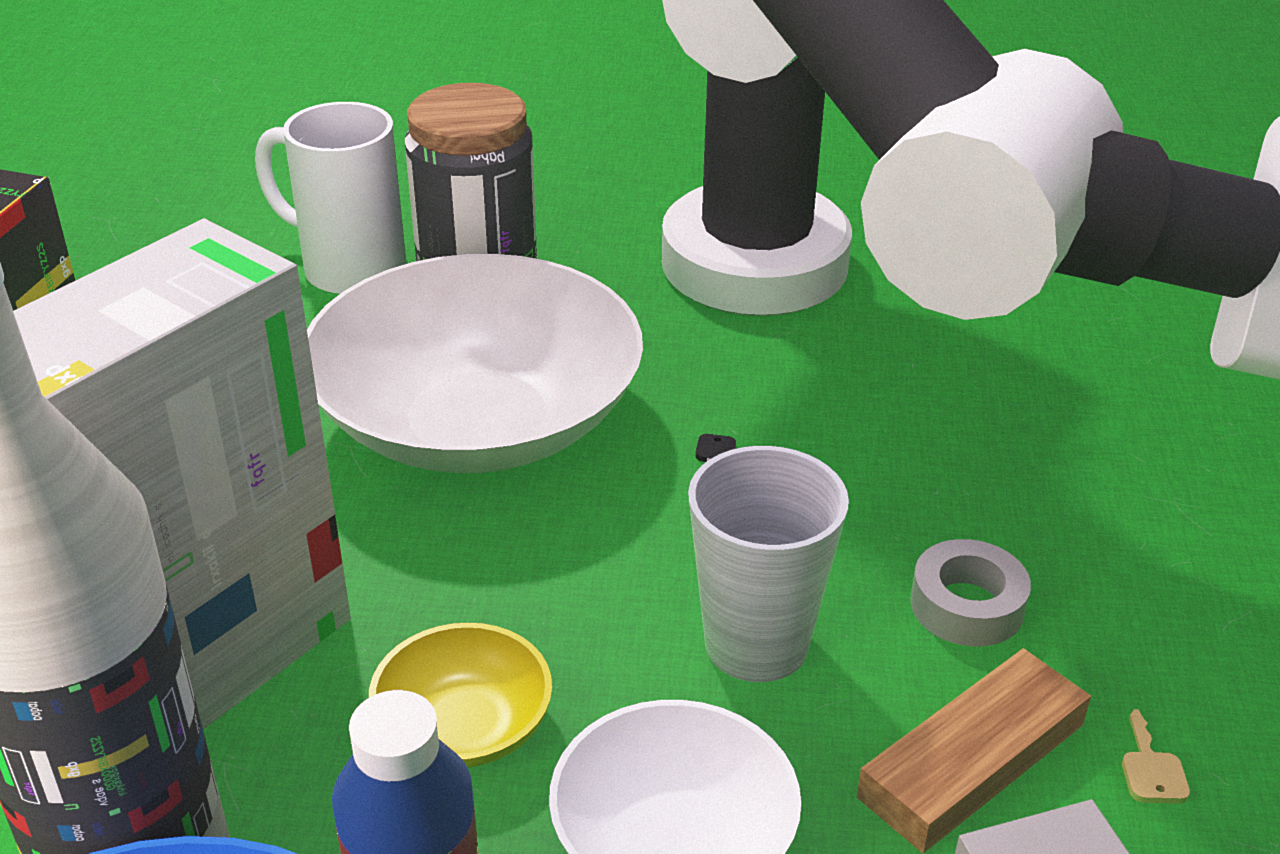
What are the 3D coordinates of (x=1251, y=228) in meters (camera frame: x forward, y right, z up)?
(0.707, 0.285, 0.093)

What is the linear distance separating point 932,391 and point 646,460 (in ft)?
0.591

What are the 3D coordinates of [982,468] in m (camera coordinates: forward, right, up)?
(0.832, 0.188, -0.023)

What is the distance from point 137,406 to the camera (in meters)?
0.575

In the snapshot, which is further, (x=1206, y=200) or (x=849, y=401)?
(x=849, y=401)

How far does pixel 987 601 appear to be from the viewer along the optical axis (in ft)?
2.372

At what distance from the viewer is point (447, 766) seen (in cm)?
54.0

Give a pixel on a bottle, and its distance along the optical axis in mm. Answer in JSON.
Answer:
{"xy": [402, 783], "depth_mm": 526}

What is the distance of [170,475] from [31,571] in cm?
12.9

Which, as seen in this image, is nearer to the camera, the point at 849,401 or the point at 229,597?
the point at 229,597

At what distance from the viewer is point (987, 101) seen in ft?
2.229

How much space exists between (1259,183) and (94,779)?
0.575 meters

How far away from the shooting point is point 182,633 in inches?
25.36

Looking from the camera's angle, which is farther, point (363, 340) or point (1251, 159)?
point (1251, 159)

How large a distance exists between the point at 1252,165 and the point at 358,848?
0.865 meters

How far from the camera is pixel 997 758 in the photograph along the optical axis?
25.47 inches

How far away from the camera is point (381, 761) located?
0.517 m

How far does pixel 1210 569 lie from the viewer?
77.0cm
